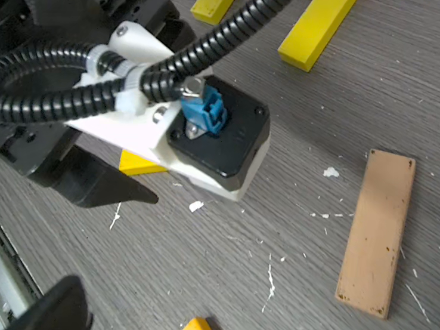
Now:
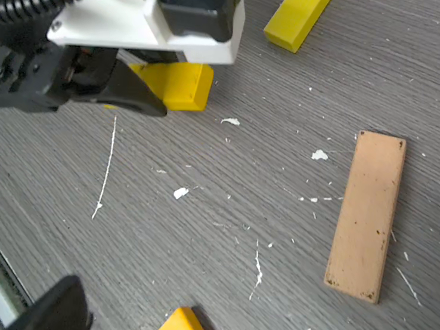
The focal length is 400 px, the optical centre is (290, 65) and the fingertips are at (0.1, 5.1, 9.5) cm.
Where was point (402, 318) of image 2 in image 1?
out of view
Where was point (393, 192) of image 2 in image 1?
[403, 210]
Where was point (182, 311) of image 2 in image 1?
[196, 321]
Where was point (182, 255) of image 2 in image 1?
[197, 267]
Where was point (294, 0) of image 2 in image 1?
[308, 21]
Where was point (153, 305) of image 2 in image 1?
[168, 315]
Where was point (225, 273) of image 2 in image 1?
[239, 285]
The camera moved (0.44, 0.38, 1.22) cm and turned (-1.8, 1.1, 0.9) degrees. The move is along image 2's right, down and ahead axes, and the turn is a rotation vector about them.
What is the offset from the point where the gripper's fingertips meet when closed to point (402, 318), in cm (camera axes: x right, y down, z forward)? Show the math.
Match in image 1: out of view, so can't triangulate
Depth by eye ≈ 22.1 cm
Right of the camera ≈ 6.2 cm
Down from the camera ≈ 13.1 cm
Offset = (right, down, depth) - fingertips = (6.2, 13.1, 22.1) - (0.1, 5.1, 9.5) = (6.1, 8.0, 12.6) cm
Between the fingers? no
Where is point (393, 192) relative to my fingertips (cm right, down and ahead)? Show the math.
Match in image 1: (403, 210)
Lens distortion: small
Corrected for the turn = (403, 210) rotated by (1.8, -1.1, -0.9) degrees = (396, 194)
Disparity in x = 396 - 393 = 3 px, too small to triangulate
Depth by eye ≈ 24.0 cm
Right of the camera ≈ 6.2 cm
Down from the camera ≈ 7.1 cm
Offset = (right, down, depth) - fingertips = (6.2, 7.1, 24.0) - (0.1, 5.1, 9.5) = (6.1, 2.0, 14.5) cm
Between the fingers? no
